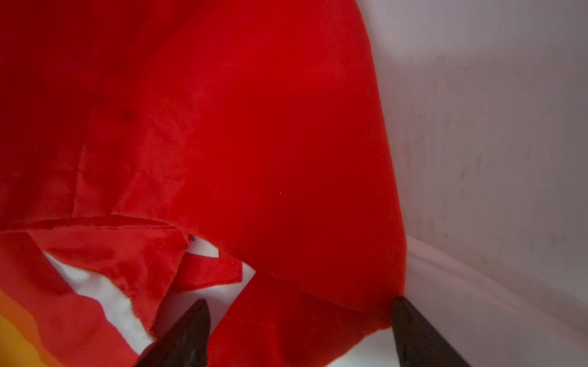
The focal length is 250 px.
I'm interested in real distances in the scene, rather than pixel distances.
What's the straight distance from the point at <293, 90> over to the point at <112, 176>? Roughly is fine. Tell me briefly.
Estimated: 12 centimeters.
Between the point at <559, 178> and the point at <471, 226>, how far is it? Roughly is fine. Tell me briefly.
Close to 4 centimeters.
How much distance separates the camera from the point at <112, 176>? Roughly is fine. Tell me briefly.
Close to 15 centimeters.
